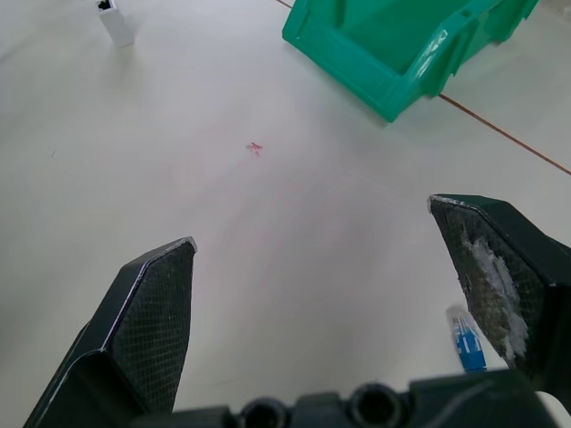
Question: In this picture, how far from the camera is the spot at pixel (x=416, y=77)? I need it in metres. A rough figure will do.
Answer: Roughly 0.24 m from the viewpoint.

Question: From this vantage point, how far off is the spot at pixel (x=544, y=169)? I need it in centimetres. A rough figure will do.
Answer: I'd estimate 25 cm.

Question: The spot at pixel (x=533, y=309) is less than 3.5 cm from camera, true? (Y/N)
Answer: N

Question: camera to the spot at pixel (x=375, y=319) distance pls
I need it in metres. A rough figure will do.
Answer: 0.20 m or so.

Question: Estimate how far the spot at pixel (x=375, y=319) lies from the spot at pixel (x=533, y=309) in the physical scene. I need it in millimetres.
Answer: approx 149 mm

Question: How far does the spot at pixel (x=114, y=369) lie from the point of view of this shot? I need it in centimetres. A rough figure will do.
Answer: Close to 6 cm.

